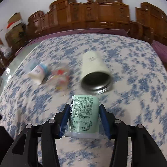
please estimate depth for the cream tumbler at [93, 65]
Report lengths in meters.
0.191 m
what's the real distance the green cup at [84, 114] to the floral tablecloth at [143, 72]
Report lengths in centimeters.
30.9 cm
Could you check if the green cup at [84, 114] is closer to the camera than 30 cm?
yes
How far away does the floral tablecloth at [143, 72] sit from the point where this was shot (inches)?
10.3 in
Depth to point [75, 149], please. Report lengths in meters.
0.152 m
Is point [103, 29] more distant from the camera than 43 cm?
yes
